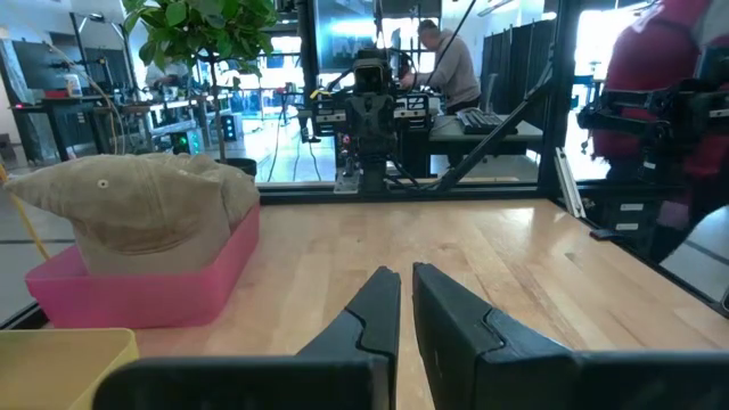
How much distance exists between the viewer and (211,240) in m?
0.435

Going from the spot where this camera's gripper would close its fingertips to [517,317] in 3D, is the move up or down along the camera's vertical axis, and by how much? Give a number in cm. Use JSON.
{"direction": "down", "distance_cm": 9.6}

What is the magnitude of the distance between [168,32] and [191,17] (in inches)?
1.75

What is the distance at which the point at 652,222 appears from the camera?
30.24 inches

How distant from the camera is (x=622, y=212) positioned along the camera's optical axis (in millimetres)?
766

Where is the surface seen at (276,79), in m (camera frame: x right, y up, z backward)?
(-0.922, 1.313, -3.716)

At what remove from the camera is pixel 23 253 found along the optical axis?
98.60 inches

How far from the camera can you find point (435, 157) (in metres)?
1.229

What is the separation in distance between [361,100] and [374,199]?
25.6 cm

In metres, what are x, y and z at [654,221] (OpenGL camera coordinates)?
(0.603, -0.026, -0.767)

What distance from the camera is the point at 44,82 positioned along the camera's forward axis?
3420 mm

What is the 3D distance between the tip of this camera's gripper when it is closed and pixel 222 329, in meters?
0.338

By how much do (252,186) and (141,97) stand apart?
167.43 inches

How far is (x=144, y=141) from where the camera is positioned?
3977 mm

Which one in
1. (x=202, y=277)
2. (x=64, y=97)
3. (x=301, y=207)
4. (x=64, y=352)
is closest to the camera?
(x=64, y=352)

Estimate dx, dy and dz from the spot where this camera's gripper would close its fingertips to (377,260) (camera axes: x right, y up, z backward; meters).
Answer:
(0.004, -0.053, -0.415)

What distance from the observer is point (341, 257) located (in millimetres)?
535

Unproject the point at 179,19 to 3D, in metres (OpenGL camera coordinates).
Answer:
(-0.248, 0.250, -0.482)

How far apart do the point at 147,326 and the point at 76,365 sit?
97mm

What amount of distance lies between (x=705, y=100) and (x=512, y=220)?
406mm

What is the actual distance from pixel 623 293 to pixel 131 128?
180.07 inches

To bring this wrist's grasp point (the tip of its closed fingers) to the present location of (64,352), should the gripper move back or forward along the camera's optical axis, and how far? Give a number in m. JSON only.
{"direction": "forward", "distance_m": 0.175}

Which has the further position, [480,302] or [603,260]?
[603,260]

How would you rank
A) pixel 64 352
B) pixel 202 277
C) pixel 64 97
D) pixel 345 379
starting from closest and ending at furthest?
pixel 345 379
pixel 64 352
pixel 202 277
pixel 64 97

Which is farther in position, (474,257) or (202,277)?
(474,257)

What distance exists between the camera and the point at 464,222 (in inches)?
25.48
